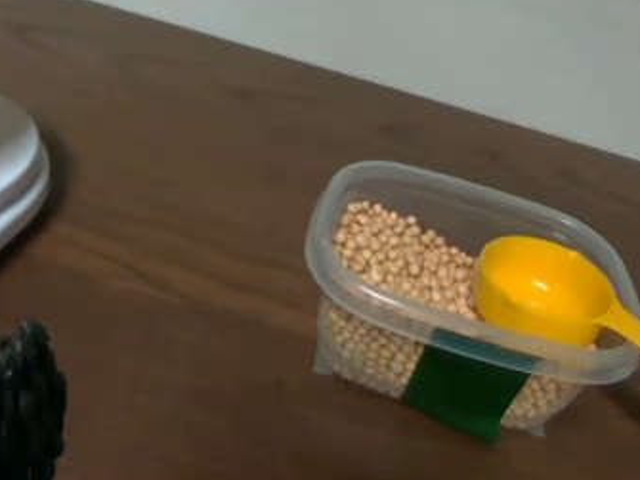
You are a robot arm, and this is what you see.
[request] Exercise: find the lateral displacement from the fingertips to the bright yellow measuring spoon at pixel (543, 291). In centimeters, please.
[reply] The arm's lateral step to align the jaws with the bright yellow measuring spoon at pixel (543, 291) is 8.8 centimeters to the right.
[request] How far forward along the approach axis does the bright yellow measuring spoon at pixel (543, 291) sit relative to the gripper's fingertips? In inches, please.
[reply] Along where the gripper points, the separation between its tips and the bright yellow measuring spoon at pixel (543, 291) is 6.9 inches.
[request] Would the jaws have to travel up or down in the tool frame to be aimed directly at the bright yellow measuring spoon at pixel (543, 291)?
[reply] For pointing at the bright yellow measuring spoon at pixel (543, 291), the required vertical shift in the gripper frame is down.
